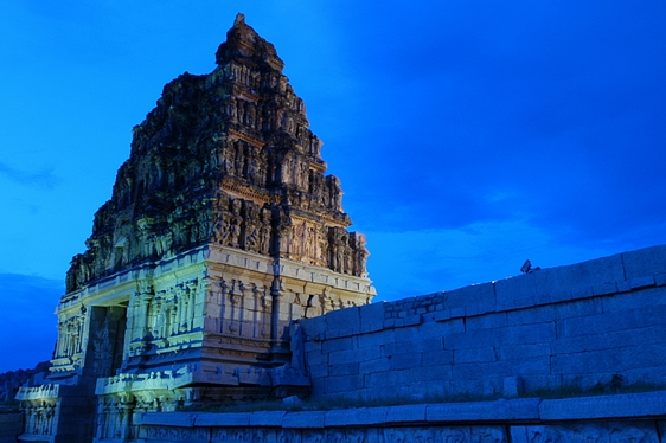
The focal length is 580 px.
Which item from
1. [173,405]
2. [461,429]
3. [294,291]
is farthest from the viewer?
[294,291]

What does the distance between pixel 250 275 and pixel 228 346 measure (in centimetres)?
264

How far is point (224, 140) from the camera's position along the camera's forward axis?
22.4 metres

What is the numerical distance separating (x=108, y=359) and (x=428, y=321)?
16875 millimetres

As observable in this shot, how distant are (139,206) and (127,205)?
6.76ft

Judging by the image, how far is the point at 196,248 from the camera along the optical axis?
66.0 feet

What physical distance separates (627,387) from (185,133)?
21085 millimetres

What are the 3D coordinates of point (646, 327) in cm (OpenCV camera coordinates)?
(591, 200, 1094)

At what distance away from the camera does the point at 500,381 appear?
13.0 meters

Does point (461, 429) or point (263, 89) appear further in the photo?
point (263, 89)

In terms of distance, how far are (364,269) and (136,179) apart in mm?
11459

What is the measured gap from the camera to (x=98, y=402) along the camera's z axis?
2142 cm

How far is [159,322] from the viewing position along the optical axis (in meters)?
21.3

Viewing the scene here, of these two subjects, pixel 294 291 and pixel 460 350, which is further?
pixel 294 291

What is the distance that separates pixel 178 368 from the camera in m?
18.8

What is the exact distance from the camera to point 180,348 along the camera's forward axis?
19597mm

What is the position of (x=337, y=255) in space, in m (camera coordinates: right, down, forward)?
(0.17, 1.39, 23.94)

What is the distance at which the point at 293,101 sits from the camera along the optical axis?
27.3 m

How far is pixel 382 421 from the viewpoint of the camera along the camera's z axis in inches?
395

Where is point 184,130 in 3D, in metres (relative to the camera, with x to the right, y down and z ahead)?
(-6.64, -4.05, 26.01)

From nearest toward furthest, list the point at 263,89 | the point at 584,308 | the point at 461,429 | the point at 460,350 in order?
the point at 461,429 → the point at 584,308 → the point at 460,350 → the point at 263,89

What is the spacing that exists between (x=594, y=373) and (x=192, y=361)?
482 inches

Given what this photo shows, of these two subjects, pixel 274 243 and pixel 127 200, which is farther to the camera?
pixel 127 200
